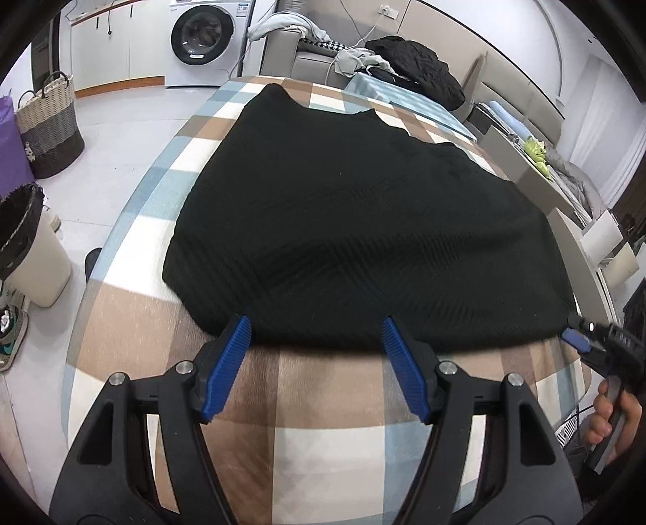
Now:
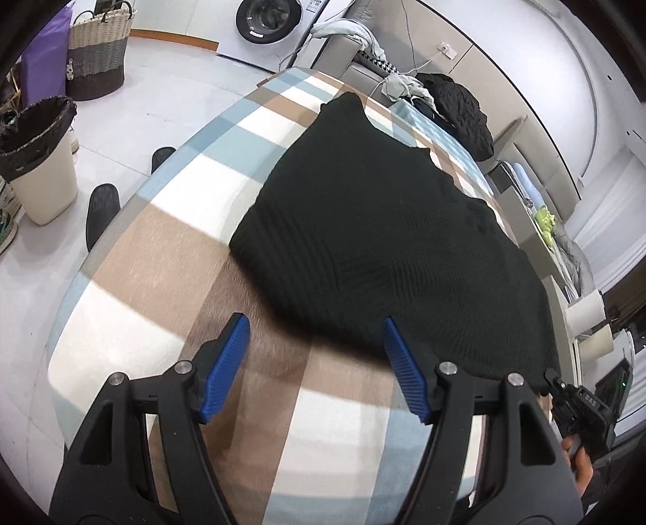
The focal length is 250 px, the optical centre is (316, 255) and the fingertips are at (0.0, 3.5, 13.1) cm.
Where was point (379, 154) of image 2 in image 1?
[313, 135]
